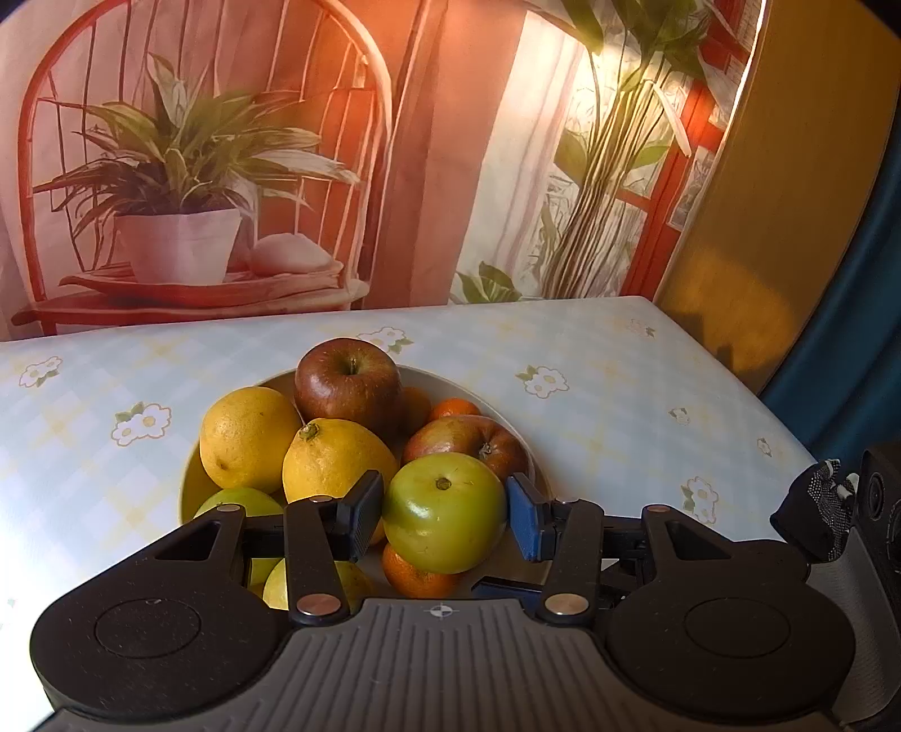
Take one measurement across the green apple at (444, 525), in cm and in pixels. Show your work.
Real size ≈ 3.9 cm
Edges: (444, 452), (444, 574)
Size in pixels = 574 - 452 = 122 px
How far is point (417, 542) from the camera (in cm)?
11.9
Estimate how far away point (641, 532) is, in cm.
8.3
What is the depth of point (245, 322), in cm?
30.6
